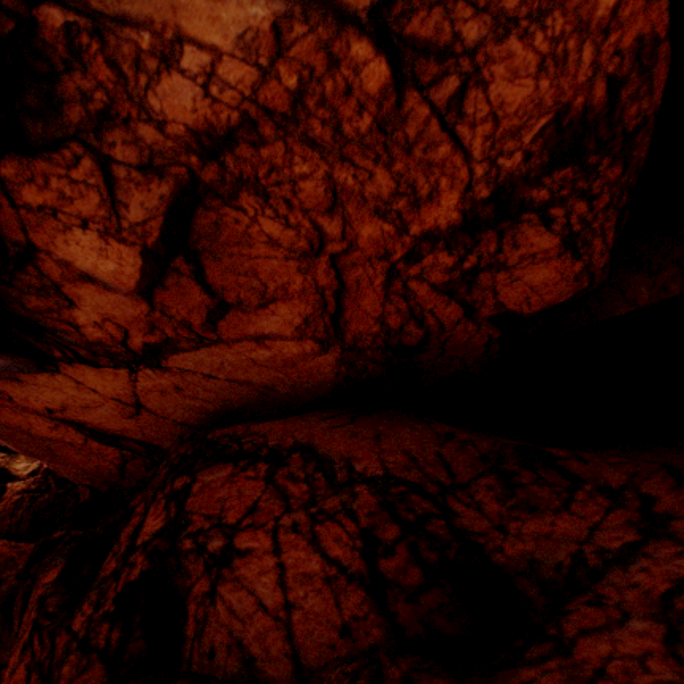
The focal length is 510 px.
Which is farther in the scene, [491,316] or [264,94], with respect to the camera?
[491,316]

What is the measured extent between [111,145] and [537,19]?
468 cm

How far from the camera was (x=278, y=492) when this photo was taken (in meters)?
6.27

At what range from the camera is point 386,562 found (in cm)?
532

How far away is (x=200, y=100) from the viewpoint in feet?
18.7

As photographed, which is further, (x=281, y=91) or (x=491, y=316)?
(x=491, y=316)

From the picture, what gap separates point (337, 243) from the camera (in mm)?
6667

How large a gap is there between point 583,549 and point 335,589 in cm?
254

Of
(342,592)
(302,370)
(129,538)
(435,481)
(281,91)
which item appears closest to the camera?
(342,592)

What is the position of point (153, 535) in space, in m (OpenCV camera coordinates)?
(-2.51, 2.59, 6.55)

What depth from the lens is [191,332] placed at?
8.08 m

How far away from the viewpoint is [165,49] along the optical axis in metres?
5.55

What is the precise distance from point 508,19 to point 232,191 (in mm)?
3400

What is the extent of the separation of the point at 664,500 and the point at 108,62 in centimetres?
739

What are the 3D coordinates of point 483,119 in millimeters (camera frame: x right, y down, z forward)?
(1512, -2348, 5664)

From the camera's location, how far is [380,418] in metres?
7.82

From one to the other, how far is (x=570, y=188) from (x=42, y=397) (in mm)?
10068

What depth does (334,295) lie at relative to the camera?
24.0 ft

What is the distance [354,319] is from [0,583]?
26.7 meters

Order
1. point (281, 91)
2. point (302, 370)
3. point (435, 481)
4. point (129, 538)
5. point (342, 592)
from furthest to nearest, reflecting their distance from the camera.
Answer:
point (302, 370) > point (129, 538) > point (435, 481) > point (281, 91) > point (342, 592)

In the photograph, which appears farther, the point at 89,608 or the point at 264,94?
the point at 89,608

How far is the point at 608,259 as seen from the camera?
686cm

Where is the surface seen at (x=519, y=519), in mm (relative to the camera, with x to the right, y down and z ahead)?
(1973, 1988, 5489)
